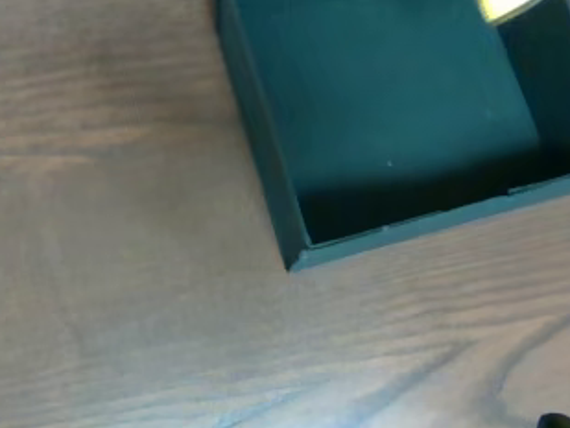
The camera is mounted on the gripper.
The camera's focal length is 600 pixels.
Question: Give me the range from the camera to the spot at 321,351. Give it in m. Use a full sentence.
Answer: The spot at 321,351 sits 0.385 m from the camera.

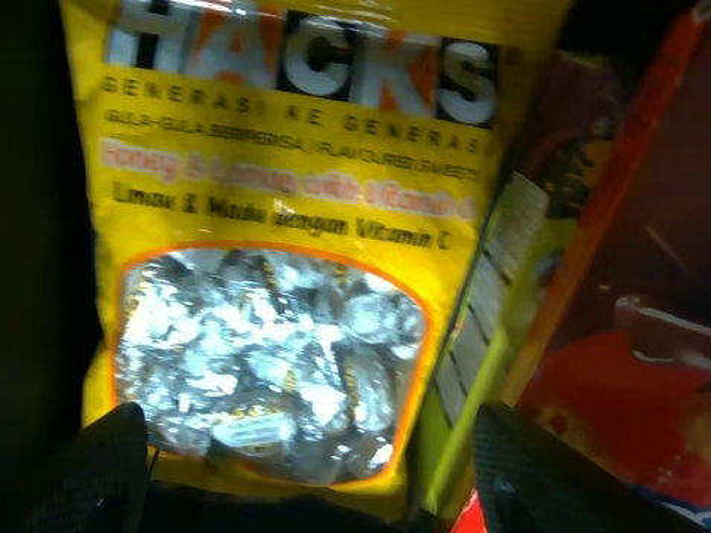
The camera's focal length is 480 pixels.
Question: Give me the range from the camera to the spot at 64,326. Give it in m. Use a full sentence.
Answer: The spot at 64,326 sits 0.121 m from the camera.

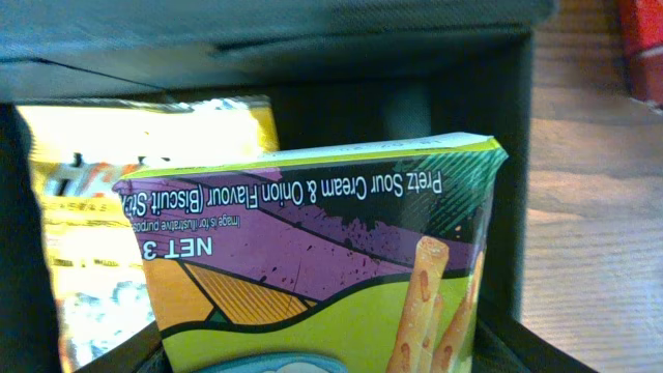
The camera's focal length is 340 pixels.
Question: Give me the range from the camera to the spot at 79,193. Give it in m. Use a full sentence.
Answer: The spot at 79,193 sits 0.138 m from the camera.

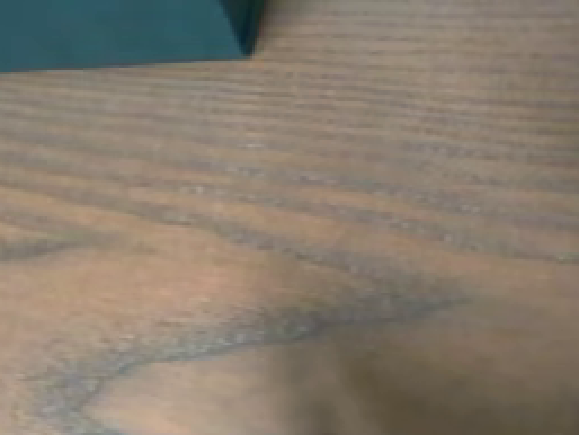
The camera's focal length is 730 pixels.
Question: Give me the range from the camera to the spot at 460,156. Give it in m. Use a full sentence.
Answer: The spot at 460,156 sits 0.205 m from the camera.

